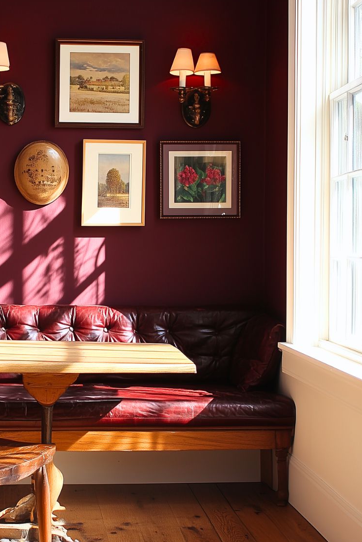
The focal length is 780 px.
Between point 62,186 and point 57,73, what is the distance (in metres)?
0.62

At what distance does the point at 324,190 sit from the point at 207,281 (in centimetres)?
105

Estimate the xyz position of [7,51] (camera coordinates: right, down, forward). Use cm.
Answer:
(-95, -120, 430)

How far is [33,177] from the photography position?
436 cm

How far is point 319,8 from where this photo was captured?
380cm

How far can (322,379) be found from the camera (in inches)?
133

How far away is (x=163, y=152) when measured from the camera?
449 centimetres

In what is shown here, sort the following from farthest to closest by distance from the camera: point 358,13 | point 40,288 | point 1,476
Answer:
point 40,288 > point 358,13 > point 1,476

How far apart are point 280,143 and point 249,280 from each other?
2.71 ft

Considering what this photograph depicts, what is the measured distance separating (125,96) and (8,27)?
75 cm

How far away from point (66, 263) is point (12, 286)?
0.33m

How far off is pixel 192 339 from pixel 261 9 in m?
1.92

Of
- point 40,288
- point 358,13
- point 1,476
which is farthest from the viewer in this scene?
point 40,288

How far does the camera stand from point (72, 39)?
442 cm

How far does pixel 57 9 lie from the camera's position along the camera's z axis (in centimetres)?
444

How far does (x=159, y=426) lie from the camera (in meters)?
3.72

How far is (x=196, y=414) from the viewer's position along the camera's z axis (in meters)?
3.72

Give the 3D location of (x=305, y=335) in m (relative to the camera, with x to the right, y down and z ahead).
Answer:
(0.60, 0.31, 3.80)

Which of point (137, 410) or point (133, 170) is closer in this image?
point (137, 410)

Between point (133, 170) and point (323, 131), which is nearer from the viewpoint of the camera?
point (323, 131)

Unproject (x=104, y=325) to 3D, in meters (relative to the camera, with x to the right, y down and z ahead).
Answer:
(-0.42, 0.30, 4.30)

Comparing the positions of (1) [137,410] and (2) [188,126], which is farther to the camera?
(2) [188,126]

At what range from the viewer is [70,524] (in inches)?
135
